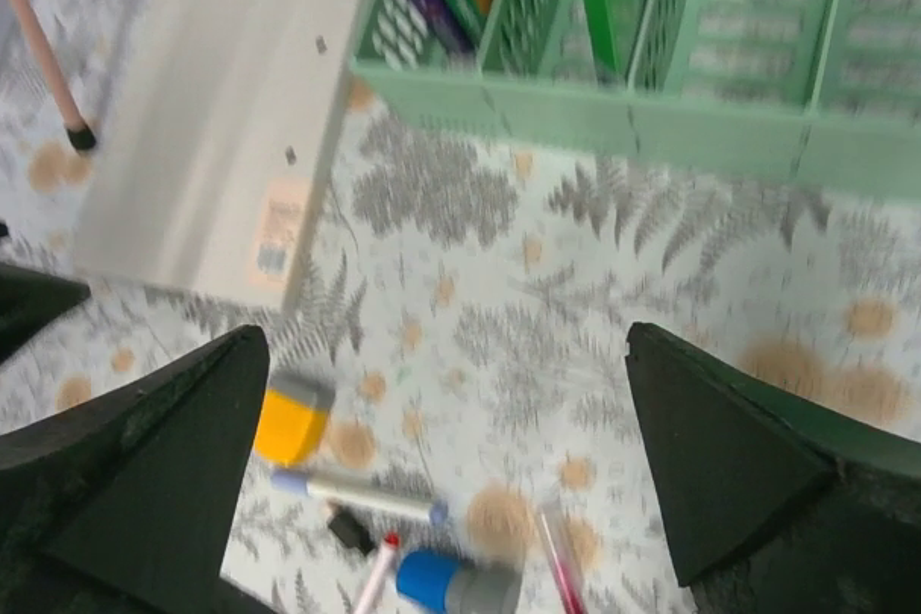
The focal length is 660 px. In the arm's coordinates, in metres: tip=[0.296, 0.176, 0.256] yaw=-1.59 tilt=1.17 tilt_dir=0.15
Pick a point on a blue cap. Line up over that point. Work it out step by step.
Blue cap: at (289, 481)
Where the gripper would land: (613, 394)
Offset right in the picture ≈ -0.209 m
Offset up in the picture ≈ -0.050 m
Picture right, in the arm's axes = (cos(yaw), sin(yaw)) = (cos(-1.59), sin(-1.59)) = (-0.019, -1.000)
Picture up, in the arm's axes = (-sin(yaw), cos(yaw)) = (1.000, -0.019)
Move = offset right · picture right + offset up · picture up = -0.209 · (-0.019, -1.000) + (-0.050) · (1.000, -0.019) = (-0.046, 0.210) m
New position = tip + move = (0.296, 0.176) + (-0.046, 0.210) = (0.250, 0.386) m
Length of the move = √((-0.046)² + 0.210²) = 0.215 m
Lined up before moving (within 0.02 m)? 0.215 ≥ 0.02, so no
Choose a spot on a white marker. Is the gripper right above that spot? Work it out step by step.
White marker: at (355, 493)
Where the gripper would land: (613, 394)
Offset right in the picture ≈ -0.159 m
Offset up in the picture ≈ -0.056 m
Picture right, in the arm's axes = (cos(yaw), sin(yaw)) = (cos(-1.59), sin(-1.59)) = (-0.019, -1.000)
Picture up, in the arm's axes = (-sin(yaw), cos(yaw)) = (1.000, -0.019)
Move = offset right · picture right + offset up · picture up = -0.159 · (-0.019, -1.000) + (-0.056) · (1.000, -0.019) = (-0.053, 0.160) m
New position = tip + move = (0.296, 0.176) + (-0.053, 0.160) = (0.243, 0.336) m
Length of the move = √((-0.053)² + 0.160²) = 0.169 m
Lined up (within 0.02 m)? 0.169 ≥ 0.02, so no
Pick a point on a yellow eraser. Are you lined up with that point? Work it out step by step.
Yellow eraser: at (289, 431)
Where the gripper would land: (613, 394)
Offset right in the picture ≈ -0.201 m
Offset up in the picture ≈ -0.019 m
Picture right, in the arm's axes = (cos(yaw), sin(yaw)) = (cos(-1.59), sin(-1.59)) = (-0.019, -1.000)
Picture up, in the arm's axes = (-sin(yaw), cos(yaw)) = (1.000, -0.019)
Move = offset right · picture right + offset up · picture up = -0.201 · (-0.019, -1.000) + (-0.019) · (1.000, -0.019) = (-0.015, 0.201) m
New position = tip + move = (0.296, 0.176) + (-0.015, 0.201) = (0.281, 0.377) m
Length of the move = √((-0.015)² + 0.201²) = 0.202 m
Lined up (within 0.02 m)? 0.202 ≥ 0.02, so no
